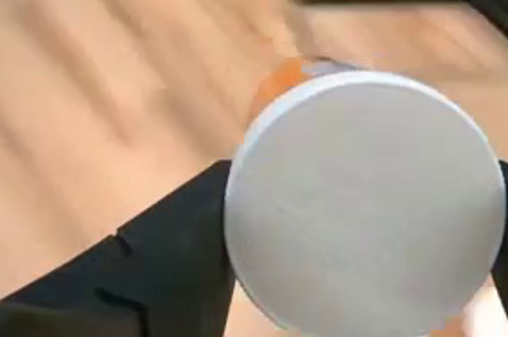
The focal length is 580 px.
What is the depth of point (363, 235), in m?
0.092
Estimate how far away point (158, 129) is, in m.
0.523
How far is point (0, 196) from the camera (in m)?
0.519
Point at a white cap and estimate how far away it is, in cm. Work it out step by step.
Location: (365, 212)
Edges: (233, 159), (493, 260)
Apparent size = √((493 - 233)² + (260 - 159)²) = 279 px
True size ≈ 4.5 cm
Distance from the camera = focal length · true size / apparent size = 580 · 4.5 / 279 = 9.4 cm
